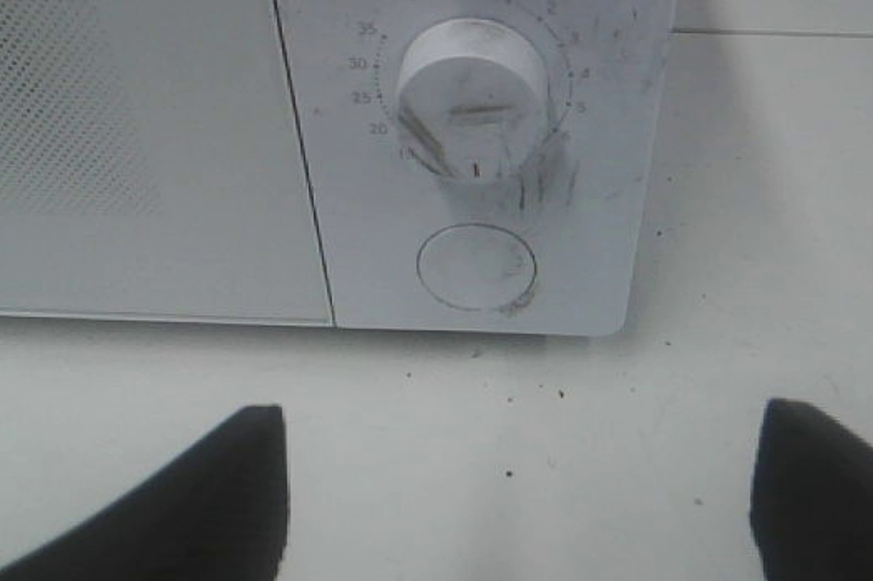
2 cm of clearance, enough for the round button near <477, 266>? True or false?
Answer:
False
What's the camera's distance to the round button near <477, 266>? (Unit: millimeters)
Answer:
Roughly 247 mm
